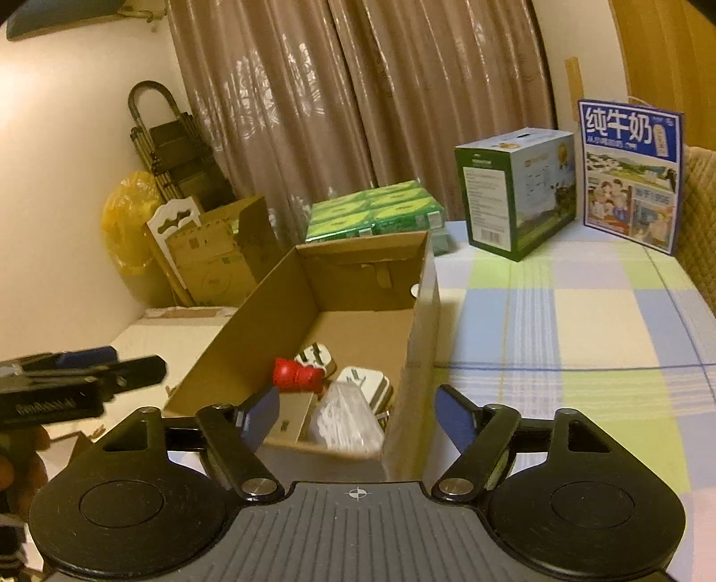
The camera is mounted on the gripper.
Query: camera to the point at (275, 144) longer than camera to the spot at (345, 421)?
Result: Yes.
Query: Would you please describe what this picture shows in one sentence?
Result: A black robotic gripper faces an open cardboard box holding a few small items, beside a table with a checked cloth and some packaged cartons, with curtains in the background.
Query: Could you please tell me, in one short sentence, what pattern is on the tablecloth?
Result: The tablecloth has a pattern of large pastel checks.
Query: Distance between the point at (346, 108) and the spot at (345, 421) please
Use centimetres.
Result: 152.5
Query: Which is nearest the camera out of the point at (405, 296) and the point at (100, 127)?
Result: point at (405, 296)
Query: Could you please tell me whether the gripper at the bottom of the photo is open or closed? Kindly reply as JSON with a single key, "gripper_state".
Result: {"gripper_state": "open"}
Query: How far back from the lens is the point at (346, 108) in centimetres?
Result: 138.7
